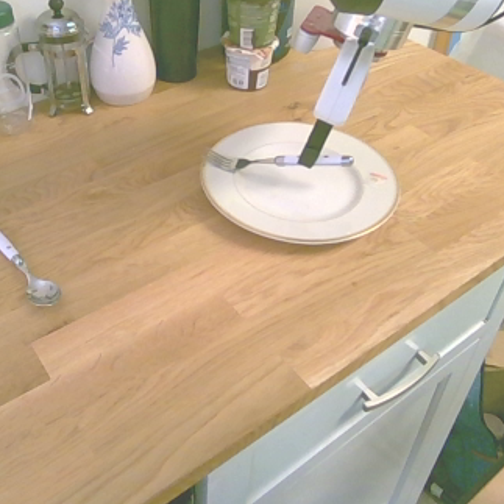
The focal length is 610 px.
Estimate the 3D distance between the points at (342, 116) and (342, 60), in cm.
5.8
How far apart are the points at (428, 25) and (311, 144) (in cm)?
23.0
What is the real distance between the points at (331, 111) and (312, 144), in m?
0.121
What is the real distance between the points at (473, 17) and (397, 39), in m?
0.109
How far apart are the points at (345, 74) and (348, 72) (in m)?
0.004
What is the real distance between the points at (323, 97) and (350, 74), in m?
0.037
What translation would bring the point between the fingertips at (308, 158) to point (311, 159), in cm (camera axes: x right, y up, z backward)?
0.2, -0.2, 1.1
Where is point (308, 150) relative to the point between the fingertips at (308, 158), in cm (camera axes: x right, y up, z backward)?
-0.4, 0.9, 1.7
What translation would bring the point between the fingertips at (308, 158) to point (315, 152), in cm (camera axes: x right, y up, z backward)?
0.5, 0.7, 2.1
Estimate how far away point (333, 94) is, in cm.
63.5
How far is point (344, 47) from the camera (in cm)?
64.7
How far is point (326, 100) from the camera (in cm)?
64.0
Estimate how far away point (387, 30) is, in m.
0.645
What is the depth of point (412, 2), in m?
0.530
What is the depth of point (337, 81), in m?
0.630
